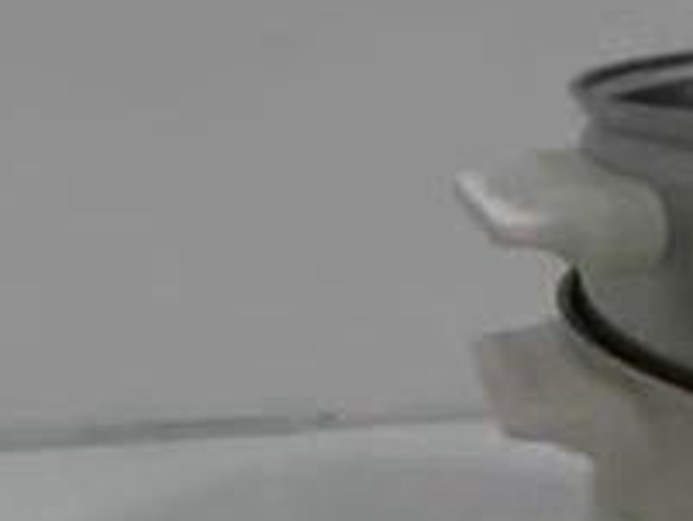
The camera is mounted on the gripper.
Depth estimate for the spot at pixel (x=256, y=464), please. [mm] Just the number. 629
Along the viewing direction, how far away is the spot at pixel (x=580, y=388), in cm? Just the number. 33.4
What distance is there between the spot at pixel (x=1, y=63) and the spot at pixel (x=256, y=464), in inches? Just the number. 10.4
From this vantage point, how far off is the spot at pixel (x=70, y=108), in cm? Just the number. 62.8
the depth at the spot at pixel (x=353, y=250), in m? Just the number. 0.664
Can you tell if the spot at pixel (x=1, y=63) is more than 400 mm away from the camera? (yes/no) Yes
